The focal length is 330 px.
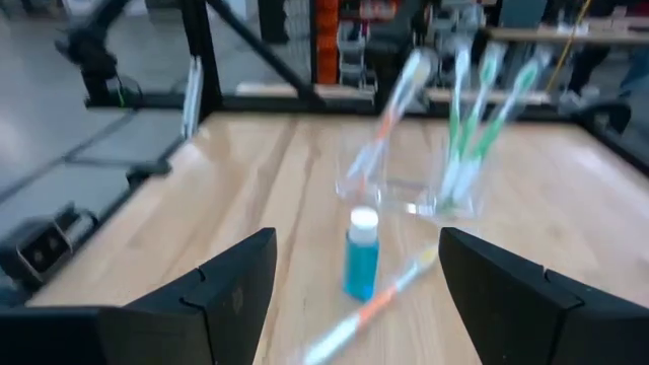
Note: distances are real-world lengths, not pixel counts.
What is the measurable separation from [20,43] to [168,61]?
8.234 feet

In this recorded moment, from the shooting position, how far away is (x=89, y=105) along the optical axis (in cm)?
68.2

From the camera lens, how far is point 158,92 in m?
0.717

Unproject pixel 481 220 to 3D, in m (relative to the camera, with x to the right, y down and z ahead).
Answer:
(0.184, 0.042, 0.390)

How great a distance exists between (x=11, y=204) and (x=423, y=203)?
2.212m

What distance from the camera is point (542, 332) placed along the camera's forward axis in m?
0.063

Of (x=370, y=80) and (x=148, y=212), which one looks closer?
(x=148, y=212)

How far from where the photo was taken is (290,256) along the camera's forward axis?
34.5 cm

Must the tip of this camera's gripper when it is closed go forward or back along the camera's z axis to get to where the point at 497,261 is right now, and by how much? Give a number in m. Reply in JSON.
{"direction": "back", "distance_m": 0.031}

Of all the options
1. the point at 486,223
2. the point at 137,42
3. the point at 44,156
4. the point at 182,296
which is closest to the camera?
the point at 182,296

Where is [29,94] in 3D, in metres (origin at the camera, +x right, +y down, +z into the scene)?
(-2.783, -0.847, 3.071)

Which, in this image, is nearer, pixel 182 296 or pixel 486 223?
pixel 182 296

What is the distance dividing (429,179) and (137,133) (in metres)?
2.507

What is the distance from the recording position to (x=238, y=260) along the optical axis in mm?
79

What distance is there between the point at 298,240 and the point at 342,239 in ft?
0.158

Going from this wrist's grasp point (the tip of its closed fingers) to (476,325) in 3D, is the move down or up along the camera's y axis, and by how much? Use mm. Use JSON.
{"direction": "down", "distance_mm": 18}

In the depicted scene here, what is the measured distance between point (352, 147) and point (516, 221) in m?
0.261

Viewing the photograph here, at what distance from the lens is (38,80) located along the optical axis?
3393mm

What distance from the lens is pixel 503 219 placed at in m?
0.392

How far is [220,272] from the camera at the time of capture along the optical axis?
72 millimetres

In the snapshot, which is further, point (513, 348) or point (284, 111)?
point (284, 111)

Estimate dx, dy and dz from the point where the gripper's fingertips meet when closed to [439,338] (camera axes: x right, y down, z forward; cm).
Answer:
(8.2, 10.7, 15.9)

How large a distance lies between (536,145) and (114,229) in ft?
2.078

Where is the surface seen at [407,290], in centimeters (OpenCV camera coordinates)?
(7.6, 9.9, 30.7)

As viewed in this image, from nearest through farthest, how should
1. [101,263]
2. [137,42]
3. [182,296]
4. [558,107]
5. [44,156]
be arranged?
1. [182,296]
2. [101,263]
3. [558,107]
4. [44,156]
5. [137,42]

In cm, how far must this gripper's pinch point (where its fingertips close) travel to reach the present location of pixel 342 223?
28.0

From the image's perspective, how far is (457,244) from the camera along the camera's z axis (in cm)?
9.4
